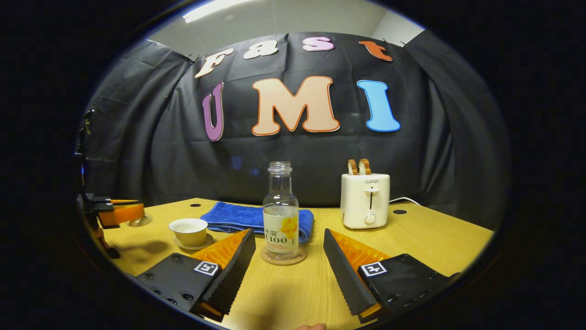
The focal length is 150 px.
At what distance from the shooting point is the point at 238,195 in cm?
68.0

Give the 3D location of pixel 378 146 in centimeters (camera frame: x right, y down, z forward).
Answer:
(34.9, -10.2, 52.6)

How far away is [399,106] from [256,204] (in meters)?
0.87

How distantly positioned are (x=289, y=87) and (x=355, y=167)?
0.49 m

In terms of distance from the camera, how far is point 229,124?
653 millimetres

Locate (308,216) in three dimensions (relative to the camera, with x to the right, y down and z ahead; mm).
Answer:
(41, 159, 404)

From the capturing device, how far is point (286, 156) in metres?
0.61

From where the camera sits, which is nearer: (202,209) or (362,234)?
(362,234)

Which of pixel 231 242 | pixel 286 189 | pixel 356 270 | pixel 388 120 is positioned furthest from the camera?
pixel 388 120

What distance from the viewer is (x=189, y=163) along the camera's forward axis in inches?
29.26

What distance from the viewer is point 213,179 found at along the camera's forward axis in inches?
27.87

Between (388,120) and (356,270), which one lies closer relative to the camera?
(356,270)

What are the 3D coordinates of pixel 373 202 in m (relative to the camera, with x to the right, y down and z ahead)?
(0.203, 0.099, 0.326)

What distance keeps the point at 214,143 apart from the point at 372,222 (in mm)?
793

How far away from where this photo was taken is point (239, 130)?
2.117 feet

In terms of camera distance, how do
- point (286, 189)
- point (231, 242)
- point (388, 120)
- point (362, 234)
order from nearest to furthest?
point (231, 242), point (286, 189), point (362, 234), point (388, 120)

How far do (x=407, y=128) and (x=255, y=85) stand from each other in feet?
2.46

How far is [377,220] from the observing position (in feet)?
1.06

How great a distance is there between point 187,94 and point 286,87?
79.6 cm

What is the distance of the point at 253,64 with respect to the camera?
599 millimetres

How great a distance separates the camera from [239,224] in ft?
1.09

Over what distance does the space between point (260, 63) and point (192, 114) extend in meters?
0.55

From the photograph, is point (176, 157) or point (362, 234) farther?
point (176, 157)
